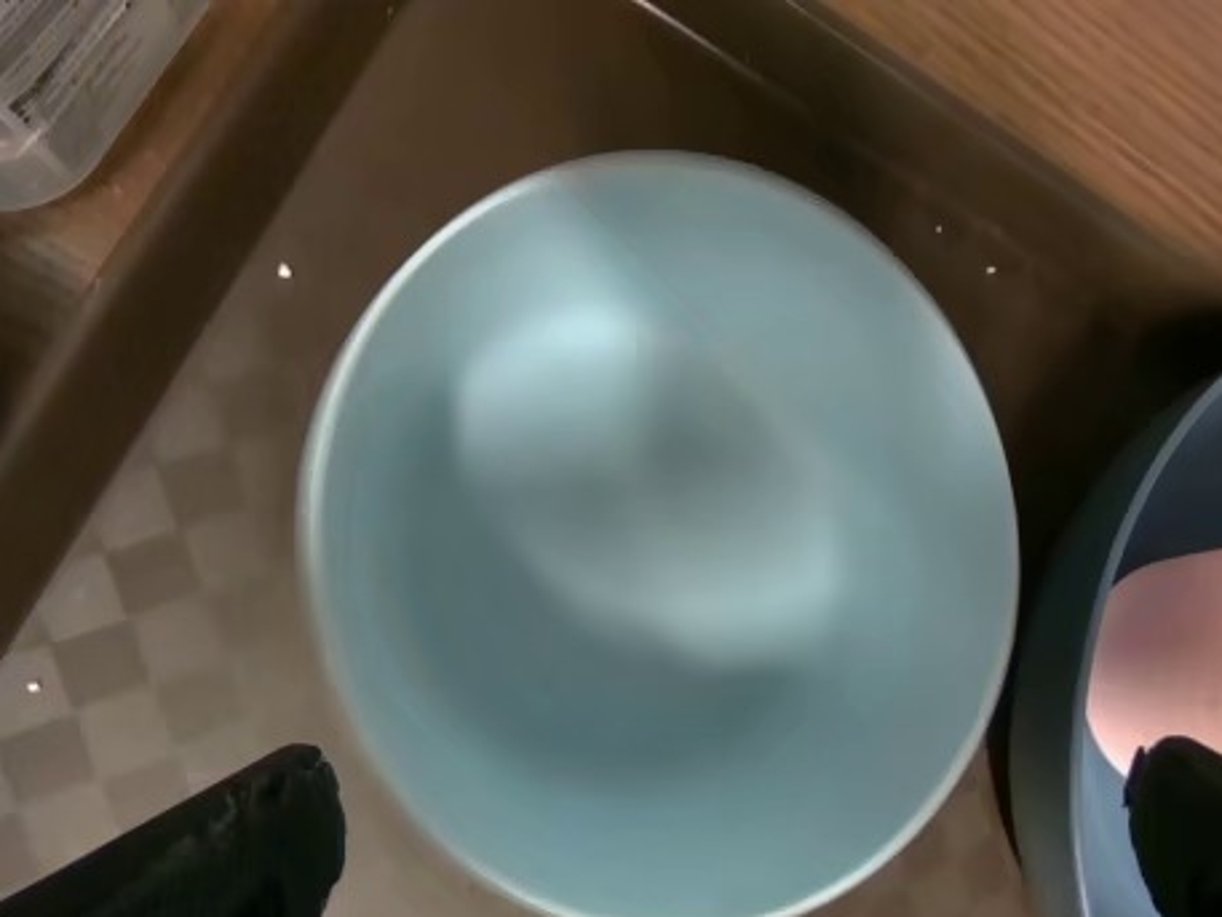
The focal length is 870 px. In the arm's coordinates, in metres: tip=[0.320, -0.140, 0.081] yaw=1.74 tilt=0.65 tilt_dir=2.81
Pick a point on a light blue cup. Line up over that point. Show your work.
Light blue cup: pixel (659, 530)
Spot straight below the gripper: (592, 699)
Error right in the picture: about 0.011 m
Error up in the picture: about 0.032 m
Picture right, in the arm's axes = (cos(yaw), sin(yaw)) = (cos(1.74), sin(1.74)) = (-0.168, 0.986)
Picture up, in the arm's axes = (-sin(yaw), cos(yaw)) = (-0.986, -0.168)
Move = error right * picture right + error up * picture up = 0.011 * (-0.168, 0.986) + 0.032 * (-0.986, -0.168) = (-0.033, 0.005) m
Goal = tip + move = (0.320, -0.140) + (-0.033, 0.005) = (0.287, -0.135) m
Length of the move = sqrt((-0.033)^2 + 0.005^2) = 0.033 m
Lined up before moving (within 0.02 m)? 0.033 >= 0.02, so no
